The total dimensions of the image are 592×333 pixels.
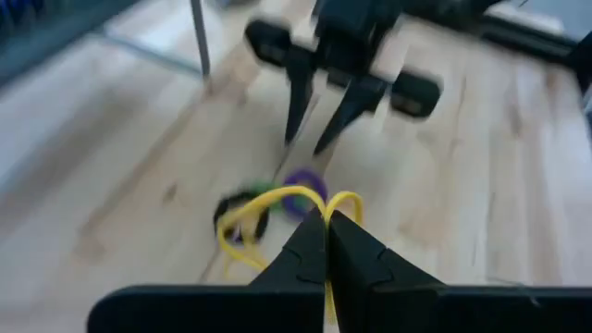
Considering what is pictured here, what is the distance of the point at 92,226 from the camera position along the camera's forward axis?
0.26 metres

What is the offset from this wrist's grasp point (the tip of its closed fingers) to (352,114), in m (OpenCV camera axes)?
(0.039, -0.069, 0.163)

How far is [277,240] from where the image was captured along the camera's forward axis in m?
0.27

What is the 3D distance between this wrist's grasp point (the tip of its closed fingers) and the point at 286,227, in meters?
0.18

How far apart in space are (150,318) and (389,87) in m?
0.27

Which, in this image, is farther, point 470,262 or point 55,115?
point 55,115

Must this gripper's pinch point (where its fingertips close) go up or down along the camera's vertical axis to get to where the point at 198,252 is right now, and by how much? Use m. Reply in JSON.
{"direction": "down", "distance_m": 0.053}

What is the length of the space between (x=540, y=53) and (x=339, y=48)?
1.465ft

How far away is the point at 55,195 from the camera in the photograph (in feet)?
0.89

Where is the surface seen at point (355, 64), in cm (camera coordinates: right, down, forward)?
(5.2, -9.6, 27.1)

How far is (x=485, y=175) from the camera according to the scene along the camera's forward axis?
0.35m

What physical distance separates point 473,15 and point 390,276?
592 millimetres

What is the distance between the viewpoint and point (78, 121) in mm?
320

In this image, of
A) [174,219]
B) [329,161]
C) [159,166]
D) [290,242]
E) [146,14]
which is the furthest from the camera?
[146,14]

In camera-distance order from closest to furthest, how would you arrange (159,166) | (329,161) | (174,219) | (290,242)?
1. (290,242)
2. (174,219)
3. (159,166)
4. (329,161)

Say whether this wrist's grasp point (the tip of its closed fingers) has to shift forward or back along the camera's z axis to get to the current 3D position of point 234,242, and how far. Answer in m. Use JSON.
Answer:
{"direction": "forward", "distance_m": 0.157}

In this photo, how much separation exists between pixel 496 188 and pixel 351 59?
22.6cm

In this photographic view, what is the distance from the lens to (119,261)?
0.25 metres

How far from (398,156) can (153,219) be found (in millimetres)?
266

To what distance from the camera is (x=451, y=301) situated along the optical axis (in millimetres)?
36

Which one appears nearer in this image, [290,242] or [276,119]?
[290,242]

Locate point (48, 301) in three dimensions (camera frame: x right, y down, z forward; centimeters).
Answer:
(-18.9, 9.9, 22.4)

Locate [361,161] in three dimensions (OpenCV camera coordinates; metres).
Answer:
(0.070, -0.009, 0.337)

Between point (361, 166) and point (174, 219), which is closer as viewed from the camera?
point (174, 219)

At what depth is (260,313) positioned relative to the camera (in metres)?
0.04

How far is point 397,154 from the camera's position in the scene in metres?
0.35

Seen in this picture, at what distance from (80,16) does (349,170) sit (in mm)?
264
